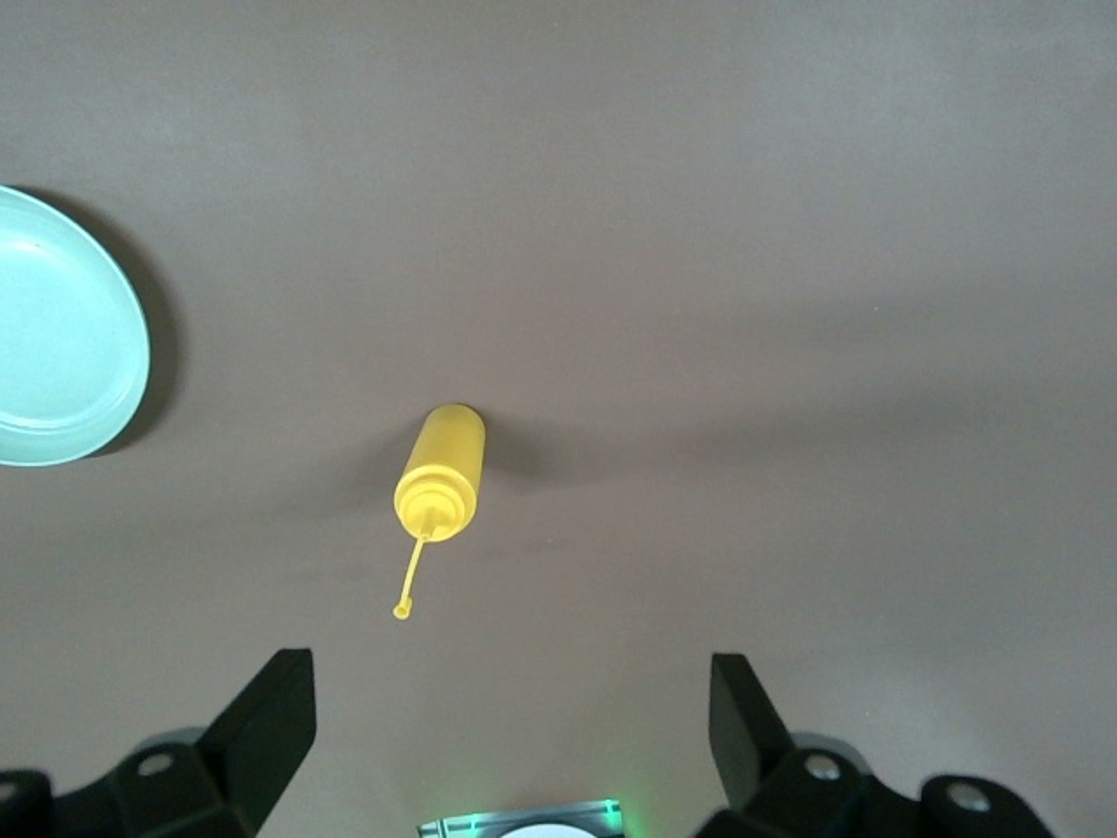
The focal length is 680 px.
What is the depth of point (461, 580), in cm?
57.1
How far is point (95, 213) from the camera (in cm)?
46.5
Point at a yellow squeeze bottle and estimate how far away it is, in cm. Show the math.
Position in the image: (440, 484)
Edge pixels: (394, 496), (465, 526)
Size in pixels = sqrt((465 - 394)^2 + (526 - 496)^2) = 77 px
Actual size ≈ 4.5 cm
Depth = focal length * actual size / size in pixels = 680 * 4.5 / 77 = 39.7 cm
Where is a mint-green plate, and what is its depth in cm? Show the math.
Position in the image: (75, 353)
Edge pixels: (75, 224), (75, 458)
Size in pixels = 458 - 224 = 234 px
Actual size ≈ 16.9 cm
Depth = focal length * actual size / size in pixels = 680 * 16.9 / 234 = 49.1 cm
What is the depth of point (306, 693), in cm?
14.5
